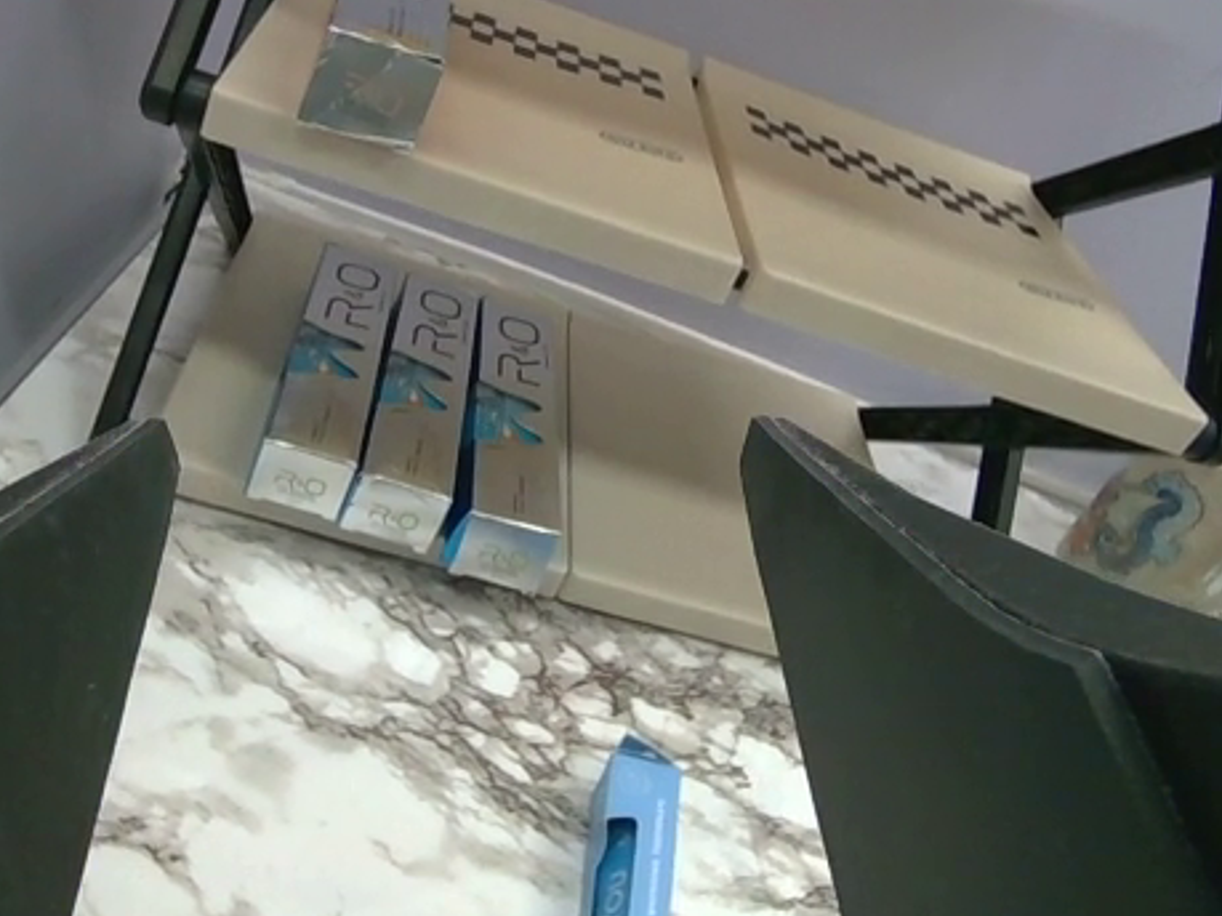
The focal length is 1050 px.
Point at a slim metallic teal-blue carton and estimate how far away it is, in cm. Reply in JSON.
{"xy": [632, 840], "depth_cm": 43.8}
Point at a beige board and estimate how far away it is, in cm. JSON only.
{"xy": [560, 142], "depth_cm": 48.2}
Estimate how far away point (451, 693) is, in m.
0.506
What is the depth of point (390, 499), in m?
0.509
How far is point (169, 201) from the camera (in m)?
0.781
